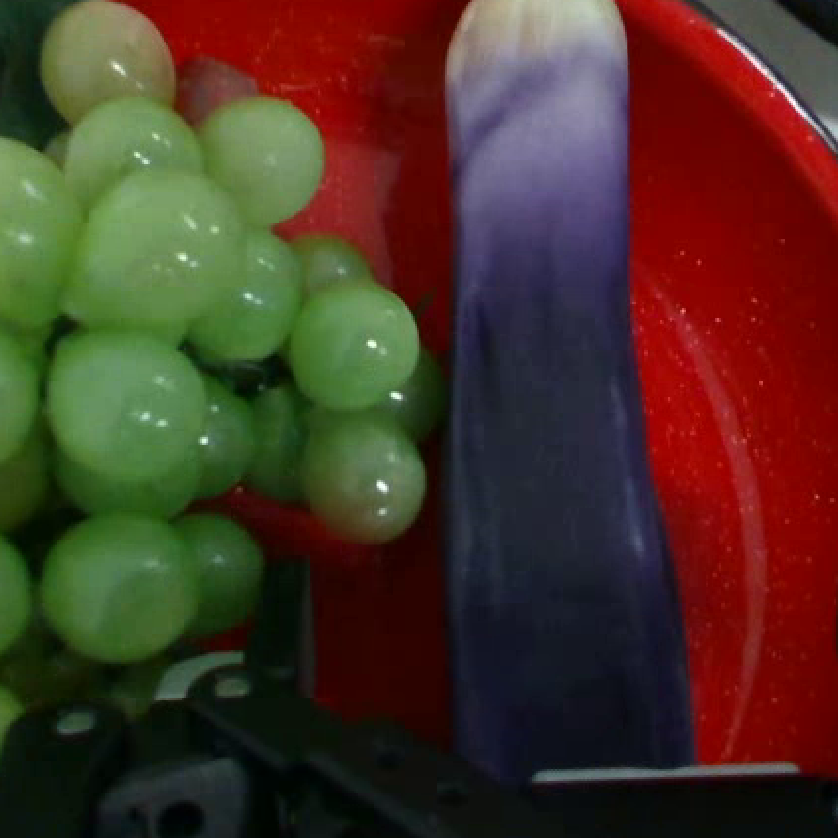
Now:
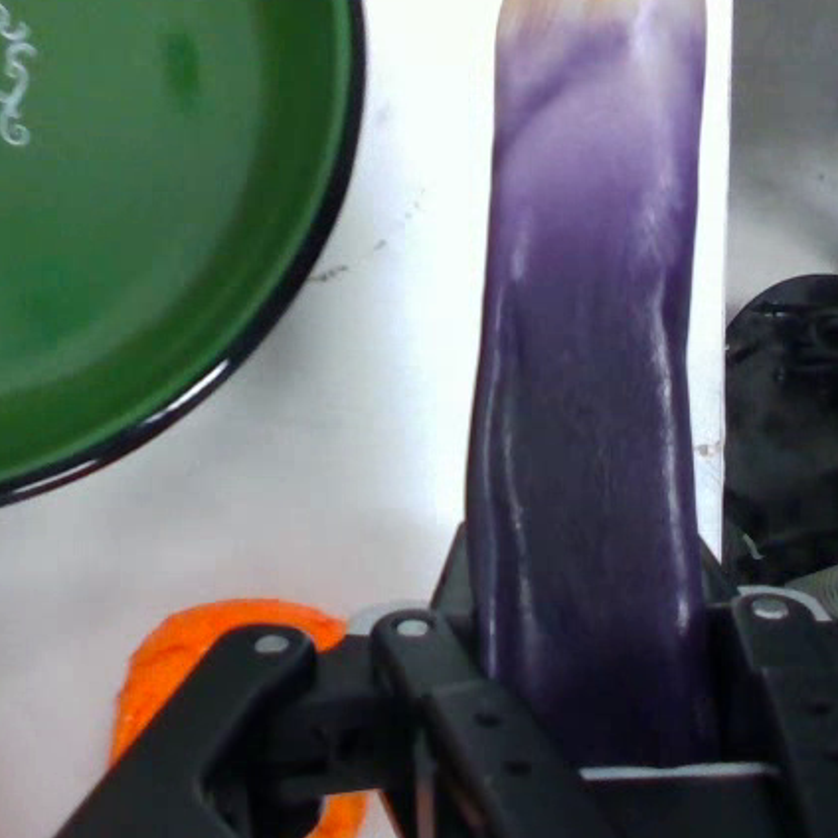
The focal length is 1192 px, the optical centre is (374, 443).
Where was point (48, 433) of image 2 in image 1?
out of view
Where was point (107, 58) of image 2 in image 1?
out of view
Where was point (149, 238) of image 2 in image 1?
out of view
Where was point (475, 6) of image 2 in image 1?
out of view
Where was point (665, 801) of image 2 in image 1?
on the gripper
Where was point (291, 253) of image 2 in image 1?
out of view
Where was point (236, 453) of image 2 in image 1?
out of view
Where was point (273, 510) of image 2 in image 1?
out of view
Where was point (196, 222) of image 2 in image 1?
out of view
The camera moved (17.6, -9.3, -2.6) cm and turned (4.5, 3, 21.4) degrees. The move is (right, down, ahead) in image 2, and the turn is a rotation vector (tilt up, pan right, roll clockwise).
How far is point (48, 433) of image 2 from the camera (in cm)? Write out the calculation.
In image 1: out of view, so can't triangulate
Depth ~ 27.1 cm
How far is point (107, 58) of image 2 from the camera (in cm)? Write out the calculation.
In image 1: out of view, so can't triangulate
Depth ~ 31.2 cm
